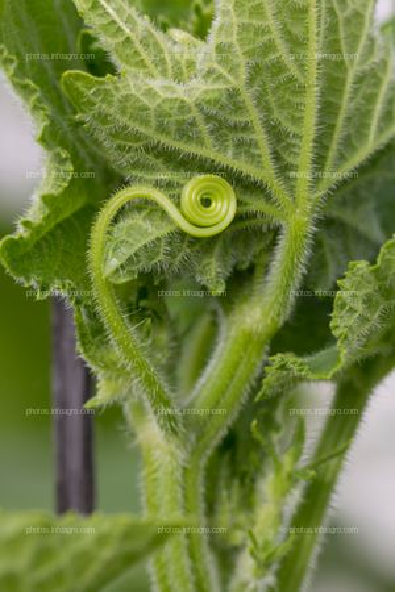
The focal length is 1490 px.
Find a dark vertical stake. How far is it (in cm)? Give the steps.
Location: (71, 421)
Endpoints: (58, 300), (82, 513)
Size in the image = sqrt((82 - 58)^2 + (513 - 300)^2) = 214 px
True size ≈ 6.7 cm
Depth = focal length * true size / size in the image = 1490 * 6.7 / 214 = 46.6 cm
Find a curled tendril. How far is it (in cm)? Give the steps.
Location: (195, 222)
Endpoints: (127, 365), (195, 178)
Size in the image = sqrt((195 - 127)^2 + (365 - 178)^2) = 199 px
True size ≈ 5.4 cm
Depth = focal length * true size / size in the image = 1490 * 5.4 / 199 = 40.4 cm
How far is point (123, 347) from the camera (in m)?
0.399
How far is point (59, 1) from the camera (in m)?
0.431
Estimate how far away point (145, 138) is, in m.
0.407
